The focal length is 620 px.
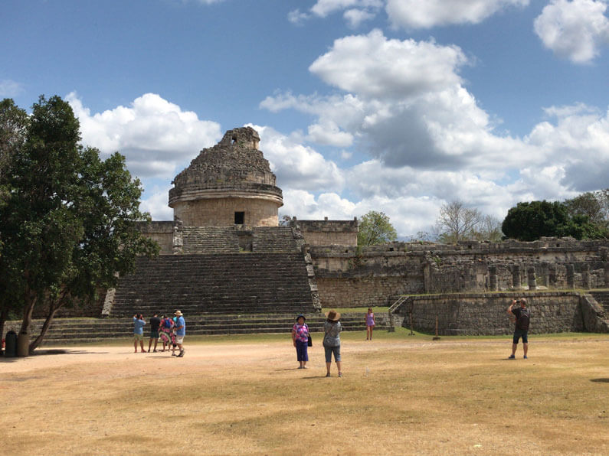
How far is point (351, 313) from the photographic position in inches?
900

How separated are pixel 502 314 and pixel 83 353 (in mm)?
12912

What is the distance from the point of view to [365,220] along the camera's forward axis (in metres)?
55.4

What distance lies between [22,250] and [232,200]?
19.2 meters

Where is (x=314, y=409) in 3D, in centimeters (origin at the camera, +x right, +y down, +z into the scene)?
(13, 228, 781)

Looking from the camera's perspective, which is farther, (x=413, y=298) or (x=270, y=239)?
(x=270, y=239)

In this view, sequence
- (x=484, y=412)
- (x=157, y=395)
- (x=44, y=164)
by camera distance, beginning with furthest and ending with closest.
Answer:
(x=44, y=164), (x=157, y=395), (x=484, y=412)

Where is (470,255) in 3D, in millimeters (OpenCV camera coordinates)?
(7521, 1230, 28156)

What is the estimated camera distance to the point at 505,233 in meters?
49.5

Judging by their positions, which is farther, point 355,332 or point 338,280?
point 338,280

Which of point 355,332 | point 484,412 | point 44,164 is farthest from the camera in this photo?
point 355,332

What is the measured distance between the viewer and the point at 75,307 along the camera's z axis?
24.7m

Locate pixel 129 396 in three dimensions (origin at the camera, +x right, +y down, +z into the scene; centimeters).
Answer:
(-265, 257, 945)

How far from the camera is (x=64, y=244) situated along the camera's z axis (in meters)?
15.1

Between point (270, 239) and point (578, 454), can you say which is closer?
point (578, 454)

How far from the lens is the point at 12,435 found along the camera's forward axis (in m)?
7.04

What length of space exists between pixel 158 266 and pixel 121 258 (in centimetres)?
849

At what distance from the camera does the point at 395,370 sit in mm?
11031

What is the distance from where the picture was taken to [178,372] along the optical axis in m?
12.1

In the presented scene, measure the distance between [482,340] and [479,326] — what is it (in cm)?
209

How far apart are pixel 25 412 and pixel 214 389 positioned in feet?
8.94

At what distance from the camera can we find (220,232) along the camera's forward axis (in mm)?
30594

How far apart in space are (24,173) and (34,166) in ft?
1.05
